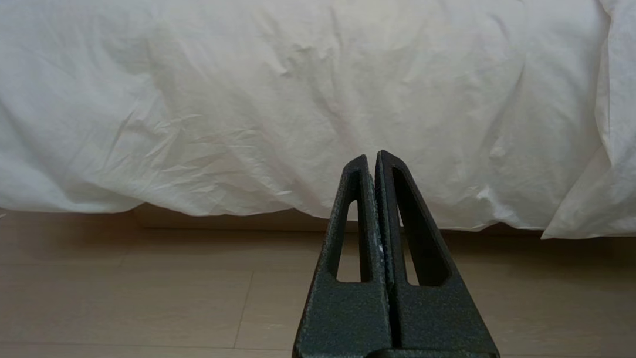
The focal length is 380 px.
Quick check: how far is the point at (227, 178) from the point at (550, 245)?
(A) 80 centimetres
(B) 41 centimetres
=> (A) 80 centimetres
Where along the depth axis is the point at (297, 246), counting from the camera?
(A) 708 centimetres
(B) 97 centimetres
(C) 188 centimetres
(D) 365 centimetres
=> (B) 97 centimetres
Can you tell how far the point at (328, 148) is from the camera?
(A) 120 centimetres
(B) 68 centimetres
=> (B) 68 centimetres
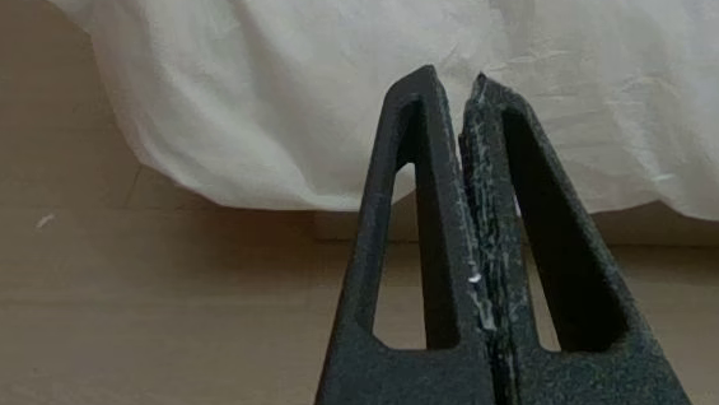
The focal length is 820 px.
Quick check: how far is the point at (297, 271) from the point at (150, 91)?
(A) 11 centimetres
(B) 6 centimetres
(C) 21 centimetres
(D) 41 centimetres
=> (D) 41 centimetres
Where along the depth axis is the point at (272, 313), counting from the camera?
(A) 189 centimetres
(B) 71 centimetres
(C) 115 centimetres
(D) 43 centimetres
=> (C) 115 centimetres
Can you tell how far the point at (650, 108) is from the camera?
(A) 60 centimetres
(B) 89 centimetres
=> (B) 89 centimetres
